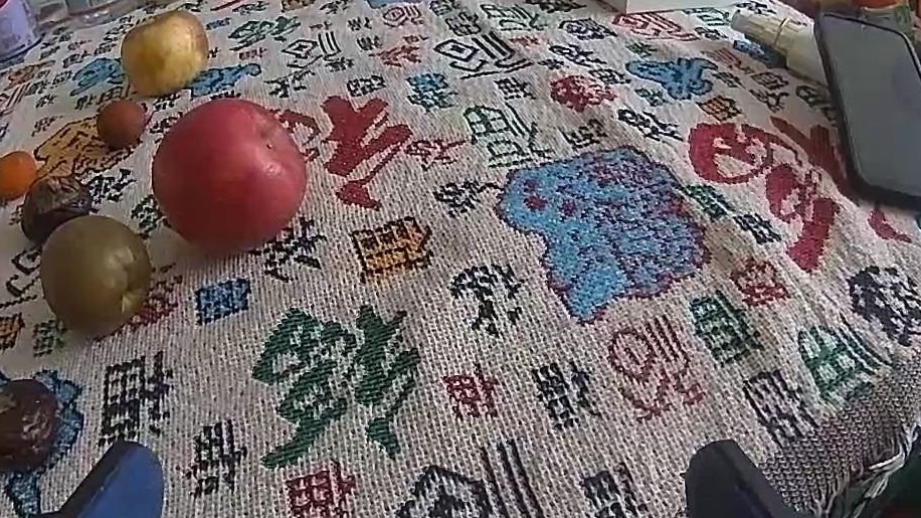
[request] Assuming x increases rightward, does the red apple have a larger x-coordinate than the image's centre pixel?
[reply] no
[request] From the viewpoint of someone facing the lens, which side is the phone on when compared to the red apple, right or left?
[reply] left
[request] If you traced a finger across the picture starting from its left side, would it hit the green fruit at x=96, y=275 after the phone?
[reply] no
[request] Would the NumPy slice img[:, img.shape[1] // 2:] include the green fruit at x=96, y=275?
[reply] no
